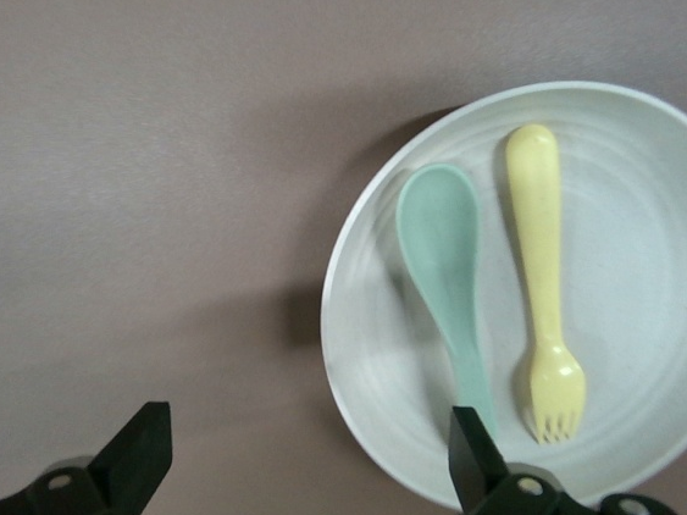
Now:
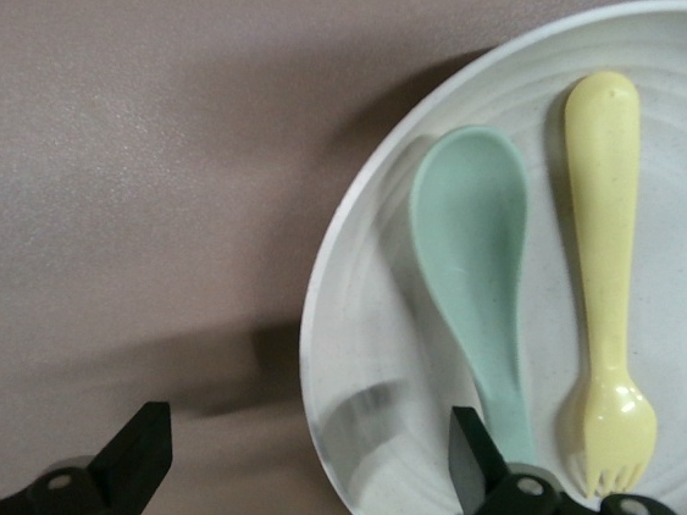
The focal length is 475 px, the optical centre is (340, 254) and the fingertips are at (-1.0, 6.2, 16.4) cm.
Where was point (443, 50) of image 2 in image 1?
[420, 109]
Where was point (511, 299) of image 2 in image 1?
[471, 284]
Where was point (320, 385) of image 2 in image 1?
[335, 348]
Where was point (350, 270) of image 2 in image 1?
[356, 262]
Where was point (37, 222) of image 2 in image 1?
[136, 229]
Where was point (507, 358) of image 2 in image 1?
[468, 327]
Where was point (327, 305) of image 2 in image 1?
[339, 288]
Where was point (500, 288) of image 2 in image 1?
[463, 276]
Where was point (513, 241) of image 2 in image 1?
[470, 244]
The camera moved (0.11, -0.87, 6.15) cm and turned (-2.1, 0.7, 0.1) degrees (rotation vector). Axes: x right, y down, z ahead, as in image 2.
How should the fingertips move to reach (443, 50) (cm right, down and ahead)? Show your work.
Same point in image 1: (420, 109)
Lens distortion: small
Corrected for the turn = (420, 109) rotated by (2.1, -0.7, -0.1) degrees = (415, 90)
Parallax in y = 90 - 50 = 40 px
Pixels from centre = 90 - 254 = -164 px
Depth = (focal length × move down - pixels from centre × move ahead) / parallax = (475 × (-0.87) - (-164) × 6.15) / 40 = (-413.25 - (-1008.6)) / 40 = 595.35 / 40 = 14.9 cm
Right of the camera = (x - centre x) × depth / focal length = (443 - 340) × 14.9 / 475 = 3.2 cm
Down from the camera = (y - centre y) × depth / focal length = (50 - 254) × 14.9 / 475 = -6.4 cm
From the fingertips = (right, down, depth) - fingertips = (3.2, -6.4, 14.9) - (-1.0, 6.2, 16.4) = (4.2, -12.6, -1.5) cm
Between the fingers? no
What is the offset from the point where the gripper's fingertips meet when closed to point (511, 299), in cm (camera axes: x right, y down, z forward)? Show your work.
Same point in image 1: (471, 284)
Lens distortion: small
Corrected for the turn = (471, 284) rotated by (2.1, -0.7, -0.1) degrees = (465, 266)
Parallax in x = 465 - 511 = -46 px
Pixels from centre = 465 - 340 = 125 px
Depth = (focal length × move right - pixels from centre × move ahead) / parallax = (475 × 0.11 - 125 × 6.15) / (-46) = (52.25 - 768.75) / (-46) = -716.5 / (-46) = 15.6 cm
Right of the camera = (x - centre x) × depth / focal length = (511 - 340) × 15.6 / 475 = 5.6 cm
Down from the camera = (y - centre y) × depth / focal length = (299 - 254) × 15.6 / 475 = 1.5 cm
From the fingertips = (right, down, depth) - fingertips = (5.6, 1.5, 15.6) - (-1.0, 6.2, 16.4) = (6.6, -4.7, -0.8) cm
Between the fingers? no
